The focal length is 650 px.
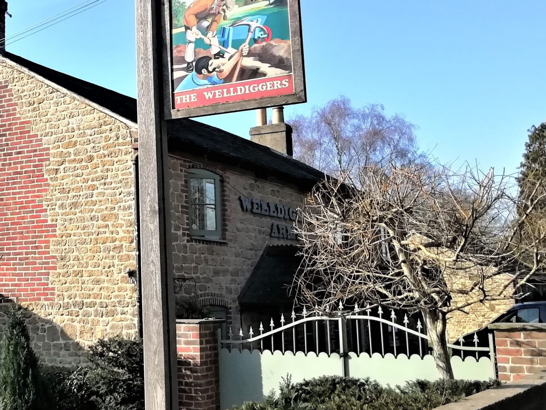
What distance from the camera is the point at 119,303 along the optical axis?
1006 centimetres

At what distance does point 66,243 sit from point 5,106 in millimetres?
2844

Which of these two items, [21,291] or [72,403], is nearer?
[72,403]

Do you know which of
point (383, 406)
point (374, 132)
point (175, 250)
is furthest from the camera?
point (374, 132)

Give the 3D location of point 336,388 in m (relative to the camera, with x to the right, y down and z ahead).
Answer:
(0.67, 1.96, 7.08)

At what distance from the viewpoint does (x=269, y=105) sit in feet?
15.6

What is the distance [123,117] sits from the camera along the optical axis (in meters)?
10.3

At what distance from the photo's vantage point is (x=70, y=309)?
10.5 meters

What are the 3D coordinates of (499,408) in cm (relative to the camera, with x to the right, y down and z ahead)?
(173, 156, 518)

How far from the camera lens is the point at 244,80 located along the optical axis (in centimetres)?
490

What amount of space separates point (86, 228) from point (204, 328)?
334cm

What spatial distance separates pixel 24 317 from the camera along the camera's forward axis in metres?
9.84

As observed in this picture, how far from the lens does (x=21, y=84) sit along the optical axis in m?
11.3

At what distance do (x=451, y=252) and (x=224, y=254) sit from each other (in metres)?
5.93

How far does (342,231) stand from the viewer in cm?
878

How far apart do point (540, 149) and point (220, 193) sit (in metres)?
21.6

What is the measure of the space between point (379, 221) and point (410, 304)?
1140mm

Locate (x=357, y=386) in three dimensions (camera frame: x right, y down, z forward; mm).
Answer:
(880, 1900, 6959)

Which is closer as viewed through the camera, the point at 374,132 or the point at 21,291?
the point at 21,291

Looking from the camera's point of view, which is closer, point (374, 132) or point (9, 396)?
point (9, 396)

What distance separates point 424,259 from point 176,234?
4728mm

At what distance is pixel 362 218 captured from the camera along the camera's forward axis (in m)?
7.12

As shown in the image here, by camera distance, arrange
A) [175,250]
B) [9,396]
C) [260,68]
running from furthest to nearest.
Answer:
[175,250]
[9,396]
[260,68]
